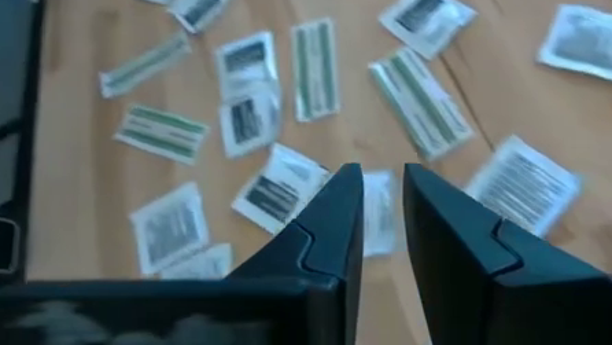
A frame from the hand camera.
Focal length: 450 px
The true width of the green-and-white strip at (426, 109) is 35 mm.
The green strip at (163, 118) lies at a distance from the white packet at (593, 46) of about 332 mm.
Looking at the green-and-white strip at (426, 109) and the green strip at (163, 118), what sits nearer the lens is the green-and-white strip.
